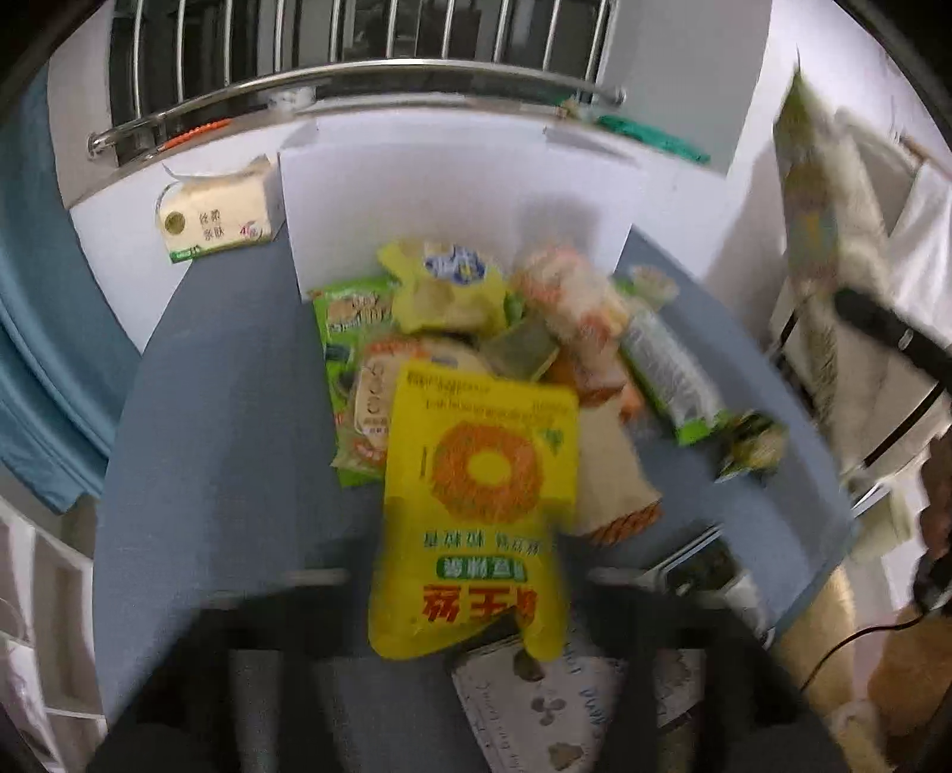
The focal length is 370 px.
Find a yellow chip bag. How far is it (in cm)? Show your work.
Location: (484, 452)
Edges: (384, 507), (552, 526)
Span in the image = √((552 - 384)² + (526 - 507)²) = 169 px
Physical span ≈ 6.5 cm
Distance = focal length × physical span / span in the image = 370 × 6.5 / 169 = 14.2 cm
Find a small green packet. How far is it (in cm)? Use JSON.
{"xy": [355, 307], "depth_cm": 21.6}
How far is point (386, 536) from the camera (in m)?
0.13
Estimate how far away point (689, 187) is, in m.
0.50
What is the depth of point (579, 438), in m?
0.17
